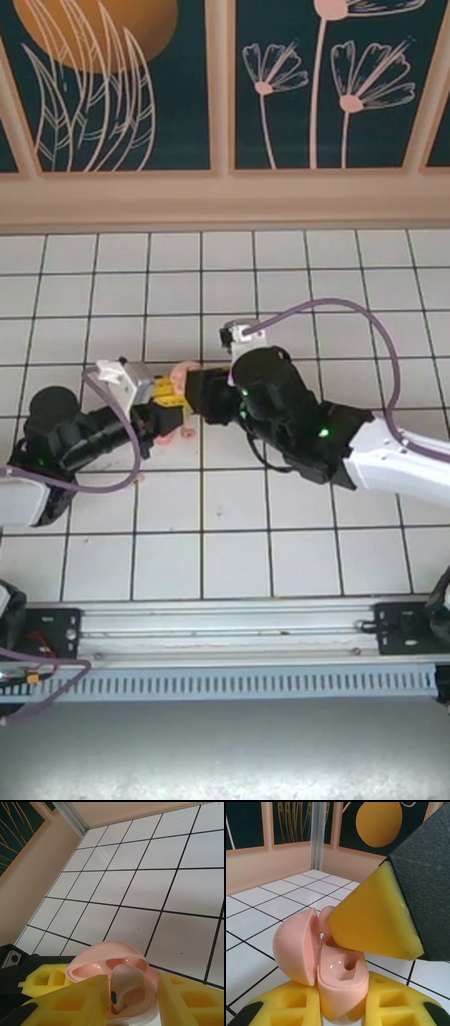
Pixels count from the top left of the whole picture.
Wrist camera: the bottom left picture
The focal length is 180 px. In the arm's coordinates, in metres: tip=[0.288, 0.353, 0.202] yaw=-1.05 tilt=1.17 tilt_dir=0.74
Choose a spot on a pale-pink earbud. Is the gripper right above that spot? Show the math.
Pale-pink earbud: at (126, 984)
Going straight down, the gripper lands at: (132, 983)
Gap right in the image ~ -0.001 m
Gap up in the image ~ -0.002 m
Image right, in the arm's axes = (cos(yaw), sin(yaw)) = (cos(-1.05), sin(-1.05)) = (0.498, -0.867)
Image up, in the arm's axes = (-sin(yaw), cos(yaw)) = (0.867, 0.498)
Move = gap right * image right + gap up * image up = -0.001 * (0.498, -0.867) + (-0.002) * (0.867, 0.498) = (-0.002, 0.000) m
Target = tip + move = (0.288, 0.353) + (-0.002, 0.000) = (0.286, 0.353) m
Length of the move = sqrt((-0.002)**2 + 0.000**2) = 0.002 m
Lined up (within 0.02 m)? 0.002 < 0.02, so yes
